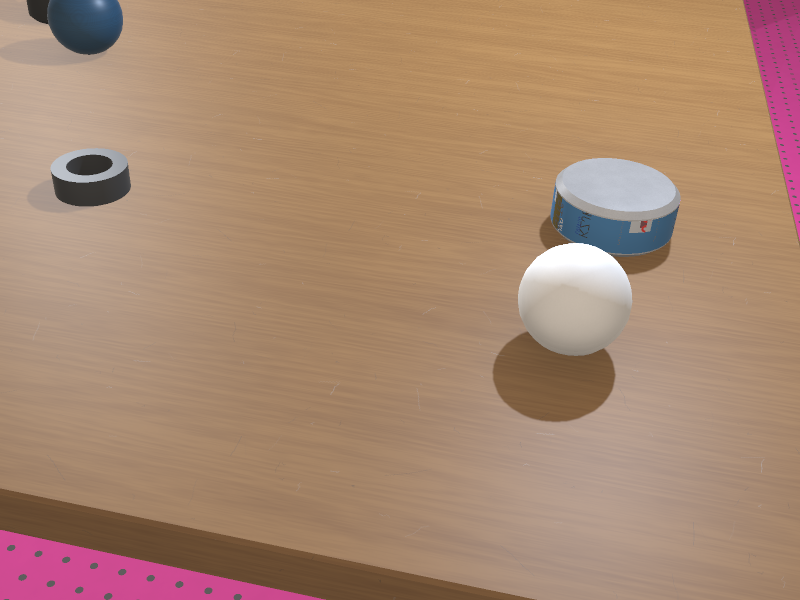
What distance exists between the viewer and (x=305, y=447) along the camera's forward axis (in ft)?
1.586

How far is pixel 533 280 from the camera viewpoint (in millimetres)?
528

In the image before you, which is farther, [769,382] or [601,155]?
[601,155]

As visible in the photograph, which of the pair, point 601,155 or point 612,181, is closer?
point 612,181

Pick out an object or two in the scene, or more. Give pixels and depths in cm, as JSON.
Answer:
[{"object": "can", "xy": [615, 206], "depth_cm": 62.9}]

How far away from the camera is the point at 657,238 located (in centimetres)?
64.0

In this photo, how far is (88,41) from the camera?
2.843 ft

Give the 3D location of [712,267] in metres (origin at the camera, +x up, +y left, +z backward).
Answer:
(0.022, -0.208, -0.639)

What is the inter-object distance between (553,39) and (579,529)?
2.167ft

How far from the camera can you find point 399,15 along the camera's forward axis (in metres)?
1.026

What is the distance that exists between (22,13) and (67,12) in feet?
0.538

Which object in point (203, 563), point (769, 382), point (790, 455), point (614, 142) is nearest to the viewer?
point (203, 563)

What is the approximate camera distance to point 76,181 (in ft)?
2.163

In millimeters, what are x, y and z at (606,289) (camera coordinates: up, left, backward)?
(6, -111, -515)

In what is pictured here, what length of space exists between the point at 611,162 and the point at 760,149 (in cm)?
18.5

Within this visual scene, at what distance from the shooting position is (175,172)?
2.349ft

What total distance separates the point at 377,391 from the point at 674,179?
0.345 metres

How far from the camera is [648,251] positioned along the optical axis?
25.29 inches
